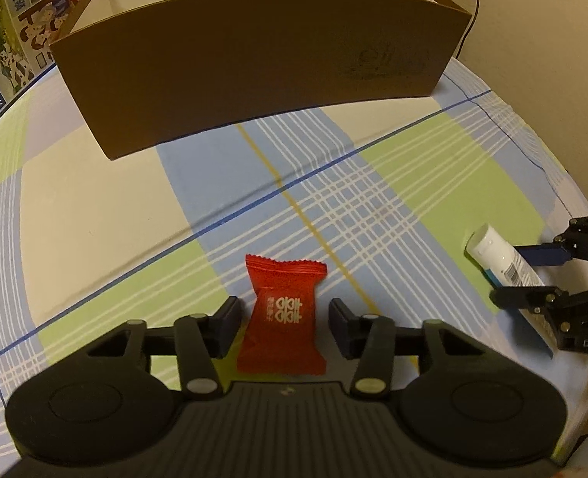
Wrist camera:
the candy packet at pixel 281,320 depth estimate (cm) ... 14.8
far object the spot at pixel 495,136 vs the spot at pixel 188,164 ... spot at pixel 495,136
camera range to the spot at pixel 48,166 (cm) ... 19.0
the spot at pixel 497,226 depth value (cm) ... 21.5
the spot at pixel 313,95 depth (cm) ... 22.8
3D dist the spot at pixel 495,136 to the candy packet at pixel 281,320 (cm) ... 32.6
